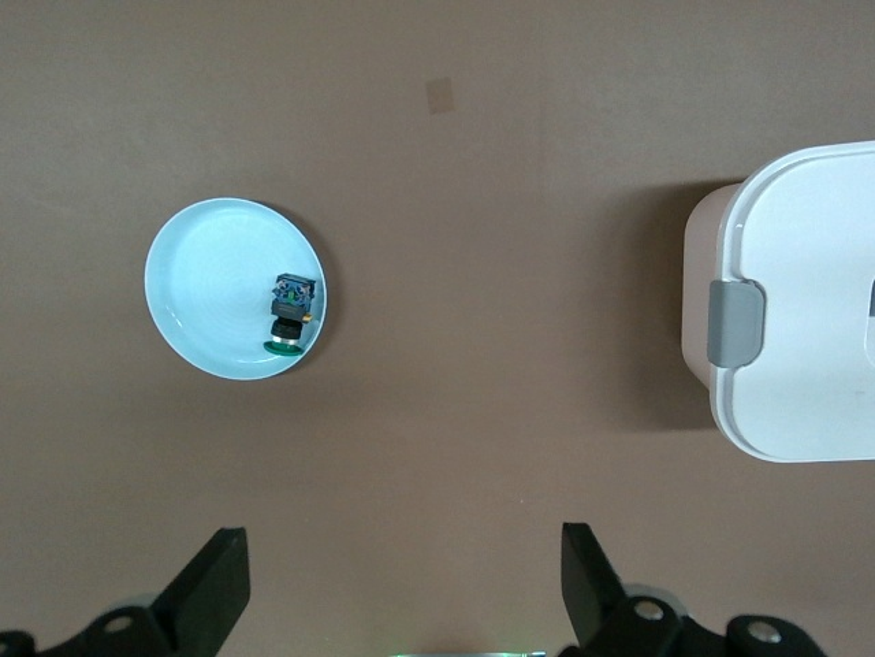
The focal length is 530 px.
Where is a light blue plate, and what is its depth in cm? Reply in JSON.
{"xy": [216, 259], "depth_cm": 54.4}
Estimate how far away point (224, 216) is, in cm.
53.2
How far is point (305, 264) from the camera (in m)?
0.536
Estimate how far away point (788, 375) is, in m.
0.390
